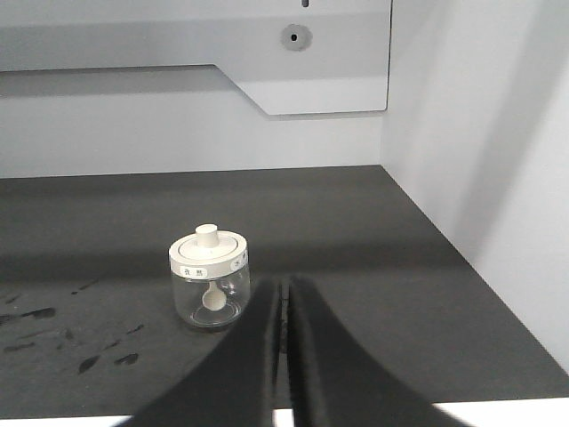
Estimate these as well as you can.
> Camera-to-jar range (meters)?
0.428 metres
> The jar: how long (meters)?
0.112 metres
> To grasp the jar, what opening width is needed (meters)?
0.077 metres
